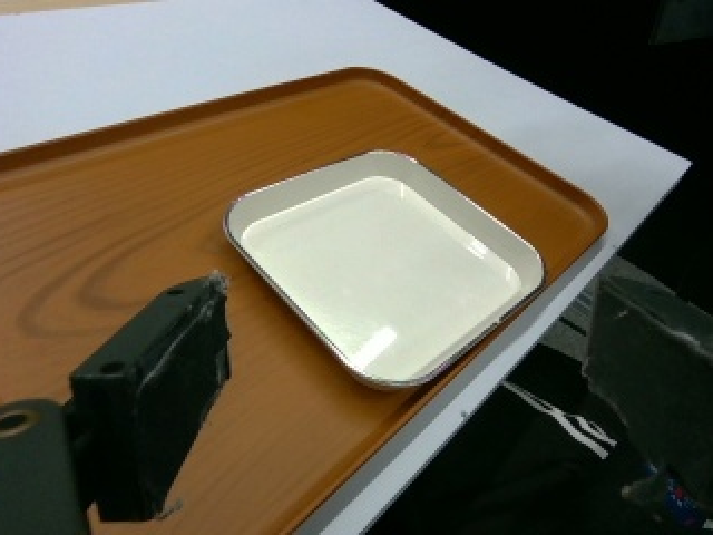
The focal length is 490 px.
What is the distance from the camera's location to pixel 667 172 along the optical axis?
1.421 ft

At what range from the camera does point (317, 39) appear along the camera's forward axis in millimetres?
513

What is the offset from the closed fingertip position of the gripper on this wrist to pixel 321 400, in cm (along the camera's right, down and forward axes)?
(-2.9, 5.4, 11.3)

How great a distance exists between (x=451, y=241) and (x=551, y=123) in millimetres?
226

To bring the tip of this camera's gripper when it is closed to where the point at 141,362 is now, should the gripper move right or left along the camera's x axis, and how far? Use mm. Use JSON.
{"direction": "left", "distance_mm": 41}

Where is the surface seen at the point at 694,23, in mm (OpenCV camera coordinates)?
(185, -134, 258)

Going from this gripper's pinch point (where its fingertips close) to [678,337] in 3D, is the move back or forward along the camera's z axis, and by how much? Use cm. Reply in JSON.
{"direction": "back", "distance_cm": 4.8}

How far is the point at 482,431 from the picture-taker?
327 millimetres

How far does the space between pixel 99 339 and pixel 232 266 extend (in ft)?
0.250

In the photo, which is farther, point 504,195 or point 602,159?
point 602,159

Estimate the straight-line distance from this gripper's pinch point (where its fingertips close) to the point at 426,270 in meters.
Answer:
0.187

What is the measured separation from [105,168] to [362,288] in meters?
0.181

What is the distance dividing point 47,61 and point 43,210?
0.185m

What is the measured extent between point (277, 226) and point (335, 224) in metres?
0.037

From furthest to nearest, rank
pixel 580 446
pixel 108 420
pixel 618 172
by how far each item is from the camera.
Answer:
pixel 618 172, pixel 580 446, pixel 108 420

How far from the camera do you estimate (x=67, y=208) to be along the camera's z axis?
280mm

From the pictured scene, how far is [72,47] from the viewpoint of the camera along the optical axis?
1.333 feet

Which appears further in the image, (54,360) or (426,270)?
(426,270)

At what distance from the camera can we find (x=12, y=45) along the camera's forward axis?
390mm

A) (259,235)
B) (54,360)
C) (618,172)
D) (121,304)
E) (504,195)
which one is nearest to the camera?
(54,360)

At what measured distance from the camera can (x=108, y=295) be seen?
244 mm

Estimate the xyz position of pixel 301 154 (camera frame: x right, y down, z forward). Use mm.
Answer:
(-40, -83, 359)

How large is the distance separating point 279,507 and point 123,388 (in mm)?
152

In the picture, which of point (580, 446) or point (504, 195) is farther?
point (504, 195)

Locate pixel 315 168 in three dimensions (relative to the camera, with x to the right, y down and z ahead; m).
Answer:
(-0.029, -0.071, 0.349)

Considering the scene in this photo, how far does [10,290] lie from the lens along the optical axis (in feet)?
0.772

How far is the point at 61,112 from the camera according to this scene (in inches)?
13.52
